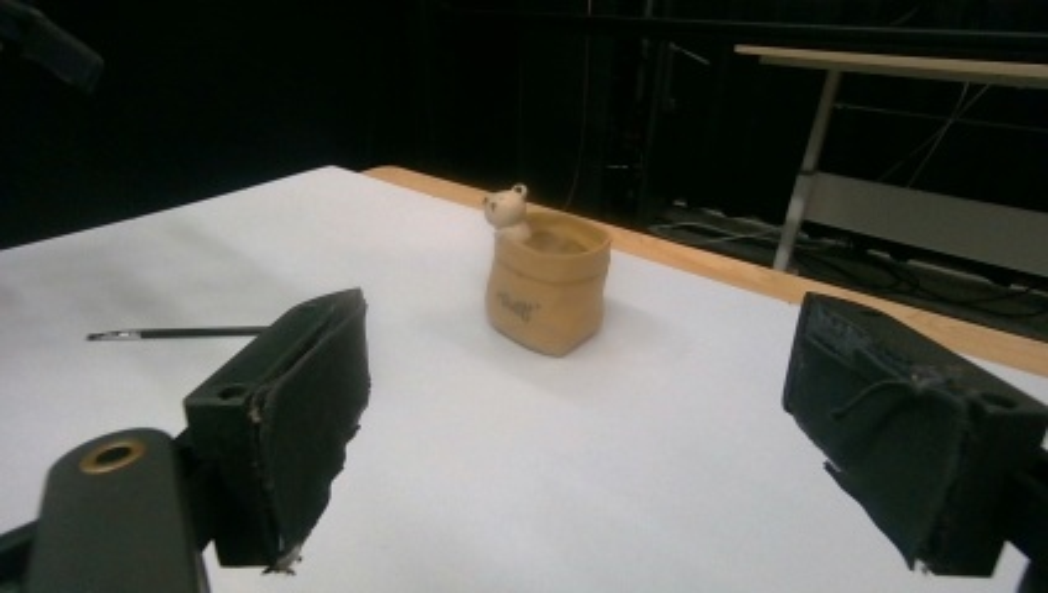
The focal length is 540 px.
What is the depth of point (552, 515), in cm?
25.6
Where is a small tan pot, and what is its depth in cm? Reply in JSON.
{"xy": [547, 277], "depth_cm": 33.5}
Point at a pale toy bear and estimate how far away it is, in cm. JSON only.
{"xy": [502, 203], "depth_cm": 34.2}
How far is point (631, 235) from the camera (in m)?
0.59
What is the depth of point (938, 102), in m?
1.47
